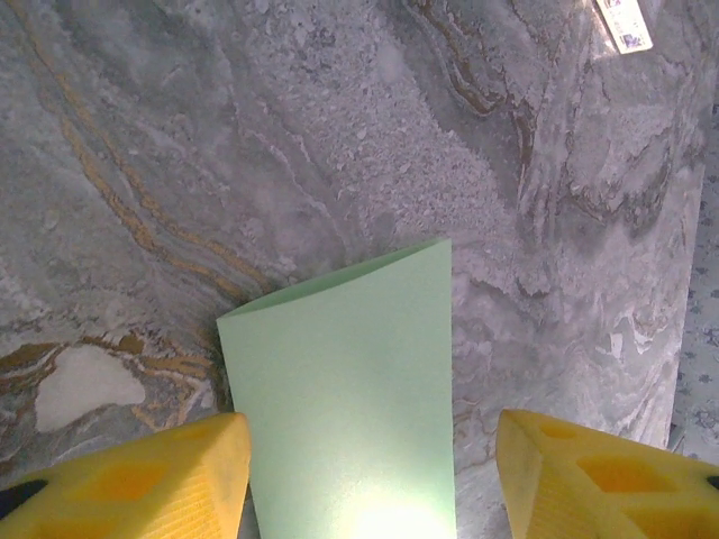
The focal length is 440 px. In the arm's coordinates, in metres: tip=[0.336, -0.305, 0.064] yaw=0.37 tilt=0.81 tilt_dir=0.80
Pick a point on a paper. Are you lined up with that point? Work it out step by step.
Paper: pixel (338, 359)
Spot straight below the gripper: (265, 379)
Offset right in the picture ≈ 0.027 m
Offset up in the picture ≈ -0.001 m
Picture right, in the arm's axes = (cos(yaw), sin(yaw)) = (cos(0.37), sin(0.37)) = (0.932, 0.362)
Picture up, in the arm's axes = (-sin(yaw), cos(yaw)) = (-0.362, 0.932)
Move = offset right × picture right + offset up × picture up = 0.027 × (0.932, 0.362) + (-0.001) × (-0.362, 0.932) = (0.026, 0.009) m
Target = tip + move = (0.336, -0.305) + (0.026, 0.009) = (0.362, -0.296) m
Length of the move = √(0.026² + 0.009²) = 0.028 m
Lined up (within 0.02 m)? 0.028 ≥ 0.02, so no
